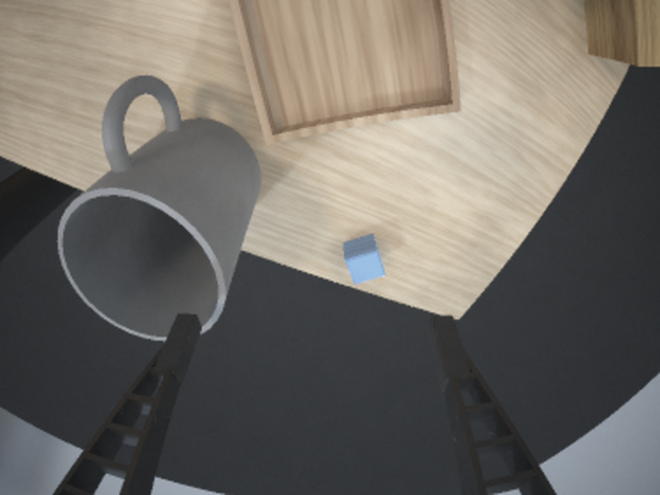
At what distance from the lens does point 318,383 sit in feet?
5.95

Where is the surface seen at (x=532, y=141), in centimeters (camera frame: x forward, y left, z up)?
(21.4, -14.9, 7.7)

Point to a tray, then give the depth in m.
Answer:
(341,14), 0.166 m

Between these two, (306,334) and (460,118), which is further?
(306,334)

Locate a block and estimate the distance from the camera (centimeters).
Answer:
(364, 258), 23.8 centimeters

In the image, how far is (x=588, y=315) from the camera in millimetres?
1648

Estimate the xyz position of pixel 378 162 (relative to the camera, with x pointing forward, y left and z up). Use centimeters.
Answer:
(22.3, -3.2, 5.7)

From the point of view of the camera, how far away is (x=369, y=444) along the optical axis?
2353 millimetres

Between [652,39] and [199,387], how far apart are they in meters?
2.20

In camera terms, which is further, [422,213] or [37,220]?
[37,220]

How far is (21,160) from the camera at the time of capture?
202 mm

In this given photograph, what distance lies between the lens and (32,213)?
1.163 ft

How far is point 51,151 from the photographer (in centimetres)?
20.2

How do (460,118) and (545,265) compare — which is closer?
(460,118)

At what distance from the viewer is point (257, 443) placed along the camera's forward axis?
2.30 metres

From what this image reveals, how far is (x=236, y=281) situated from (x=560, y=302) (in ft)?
5.42

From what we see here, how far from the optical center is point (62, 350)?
1.70 m

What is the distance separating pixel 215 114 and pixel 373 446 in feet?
9.06

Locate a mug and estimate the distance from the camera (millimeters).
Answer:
[146,244], 200 millimeters

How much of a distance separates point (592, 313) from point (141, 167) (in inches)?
90.52
